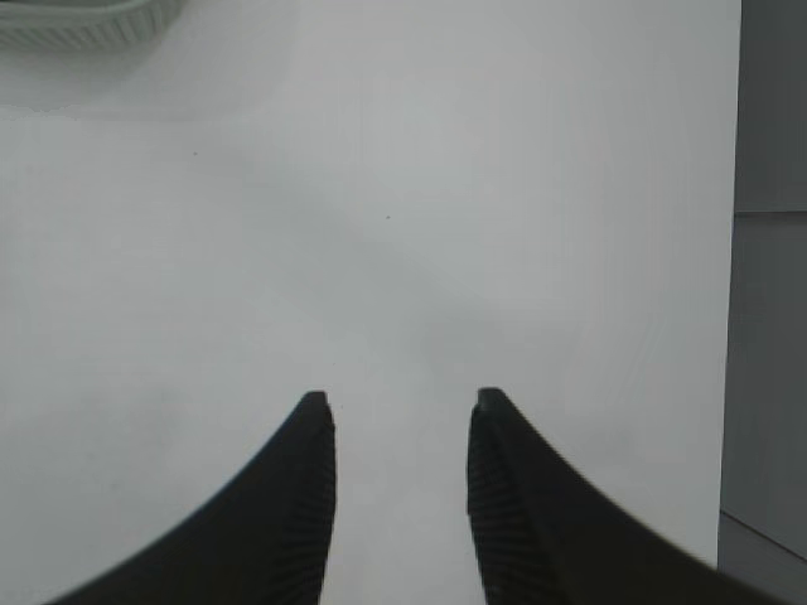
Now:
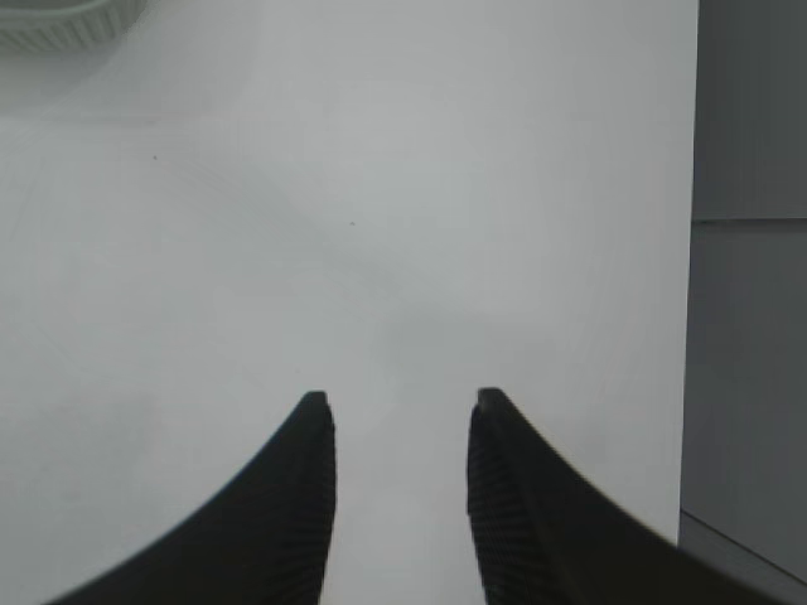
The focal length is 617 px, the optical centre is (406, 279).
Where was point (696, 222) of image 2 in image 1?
[737, 215]
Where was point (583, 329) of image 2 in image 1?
[621, 325]
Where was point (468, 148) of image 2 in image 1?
[505, 141]
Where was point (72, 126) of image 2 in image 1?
[116, 122]
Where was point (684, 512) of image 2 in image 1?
[723, 513]
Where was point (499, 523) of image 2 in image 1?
on the gripper
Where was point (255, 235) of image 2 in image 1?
[292, 229]
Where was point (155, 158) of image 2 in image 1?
[196, 153]
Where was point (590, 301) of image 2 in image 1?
[629, 297]
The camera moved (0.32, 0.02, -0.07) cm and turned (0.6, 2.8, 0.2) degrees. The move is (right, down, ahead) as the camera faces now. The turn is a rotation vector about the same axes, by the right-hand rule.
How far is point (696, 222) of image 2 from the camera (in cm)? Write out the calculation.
Same point in image 1: (737, 215)
Lens distortion: small
Without the rotation = (737, 215) rotated by (-0.6, -2.8, -0.2) degrees = (699, 222)
Shift in x = 699 - 696 = 3 px, too small to triangulate
Estimated depth ≈ 65.3 cm
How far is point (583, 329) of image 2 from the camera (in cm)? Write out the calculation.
Same point in image 1: (621, 325)
Lens distortion: small
Without the rotation = (621, 325) rotated by (-0.6, -2.8, -0.2) degrees = (588, 330)
Shift in x = 588 - 583 = 5 px, too small to triangulate
Estimated depth ≈ 38.7 cm
